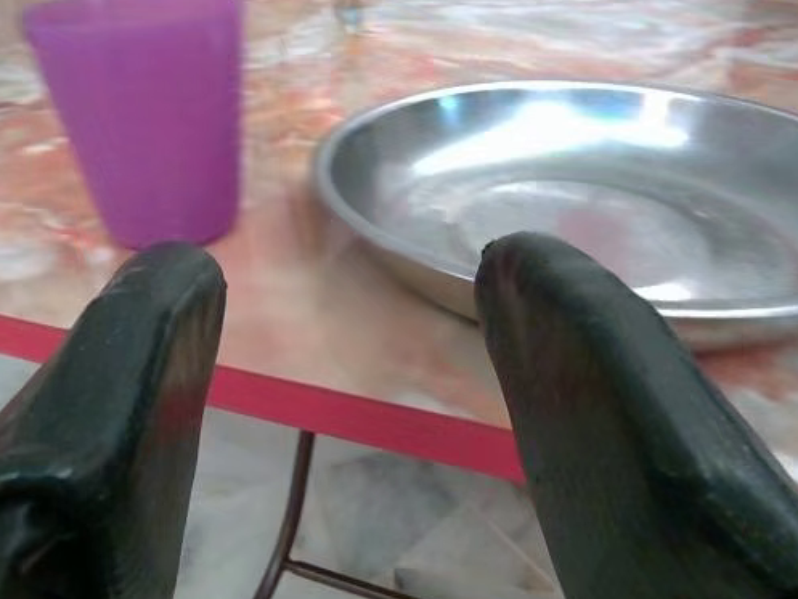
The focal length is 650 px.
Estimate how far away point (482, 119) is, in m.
0.280
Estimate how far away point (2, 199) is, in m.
0.282
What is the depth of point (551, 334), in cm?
7.7
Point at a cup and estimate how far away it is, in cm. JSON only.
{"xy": [140, 65], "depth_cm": 19.1}
